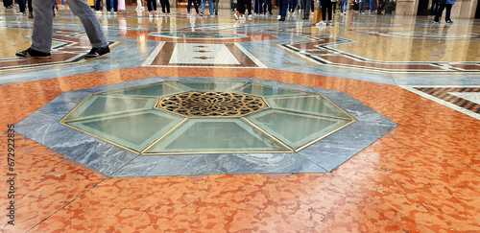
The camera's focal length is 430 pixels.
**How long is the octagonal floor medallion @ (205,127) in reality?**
close to 1.63 m

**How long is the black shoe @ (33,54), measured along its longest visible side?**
I'd guess 0.26 m.

